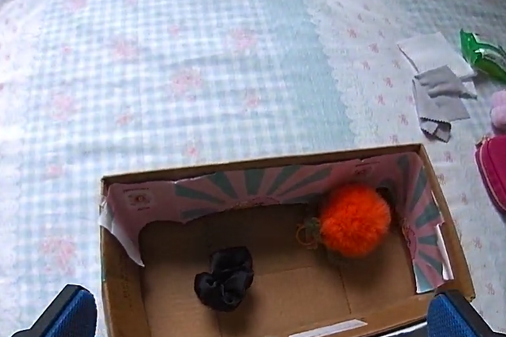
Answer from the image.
Query: A pointer held at the orange pompom should indicate the black scrunchie. Which way in the image does it aim horizontally, left or right?
Result: left
Query: If the black scrunchie had been mistakenly moved to exactly where the orange pompom is, which way would it need to go back in the image, right or left?
Result: left
Query: Viewed upside down, would the orange pompom look higher in the photo than the black scrunchie?
Result: no
